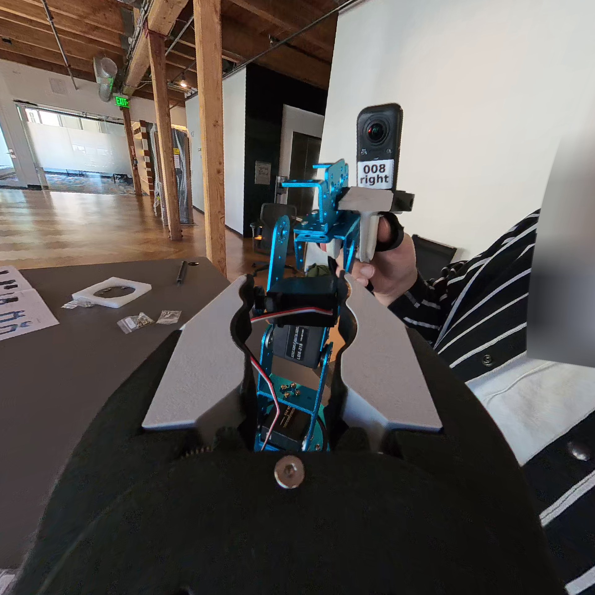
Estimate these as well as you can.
front-most of the point at column 474, row 130, the point at column 581, row 45:
The point at column 581, row 45
the point at column 178, row 6 distance from viewpoint:
2.74m
the point at column 170, row 15 depth:
2.98m
the point at column 581, row 45 to the point at column 43, row 593 dist:
2.58m
range offset the point at column 137, row 361 behind the point at column 43, row 593:
0.40m
the point at column 10, row 369 depth:
0.39m
the point at column 137, row 361 to the point at column 178, row 6 straight line:
4.17m
the point at column 10, row 369 ↔ the point at column 474, row 130 distance:
2.66m
